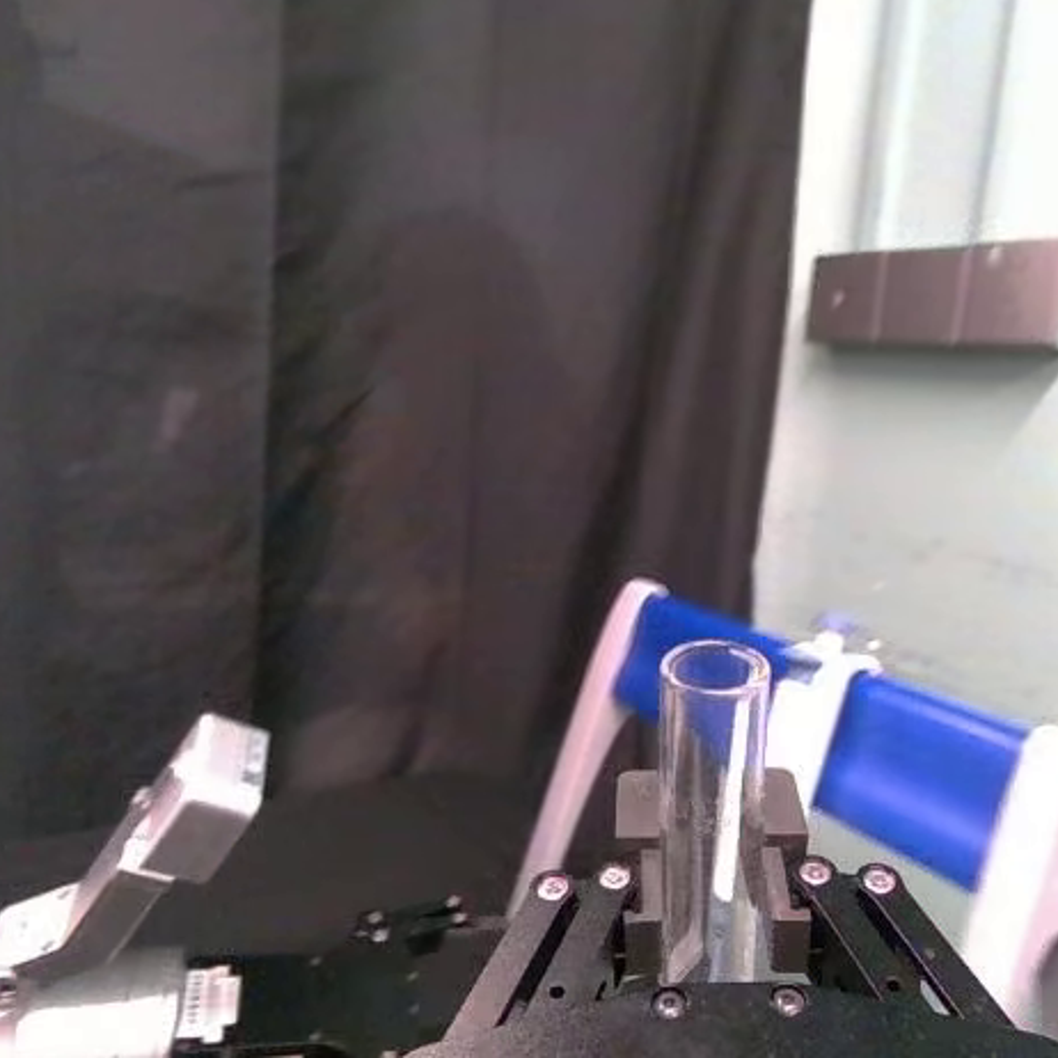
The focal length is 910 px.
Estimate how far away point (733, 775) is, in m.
0.136
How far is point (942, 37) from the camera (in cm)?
84.7
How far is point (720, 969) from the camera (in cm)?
13.9
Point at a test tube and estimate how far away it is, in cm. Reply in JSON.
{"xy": [701, 823], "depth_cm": 13.8}
